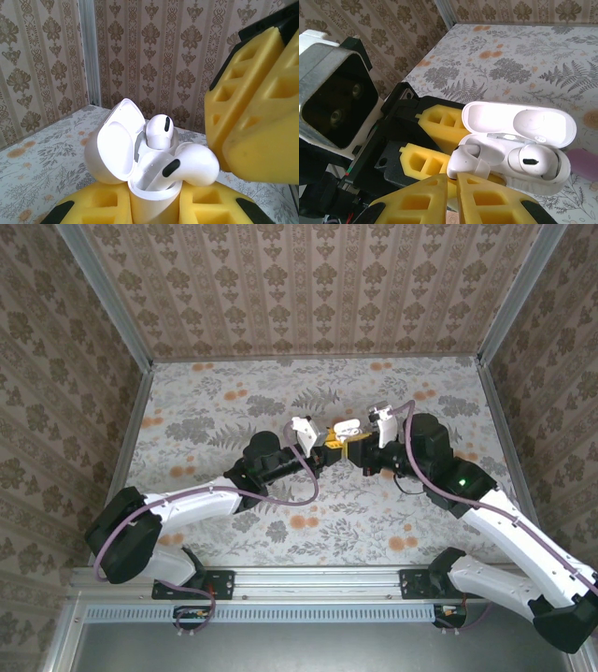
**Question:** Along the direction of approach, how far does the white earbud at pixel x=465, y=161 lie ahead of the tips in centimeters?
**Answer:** approx. 0.6 centimetres

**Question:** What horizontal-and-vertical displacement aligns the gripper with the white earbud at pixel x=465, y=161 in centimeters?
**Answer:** right 0.7 centimetres and up 0.8 centimetres

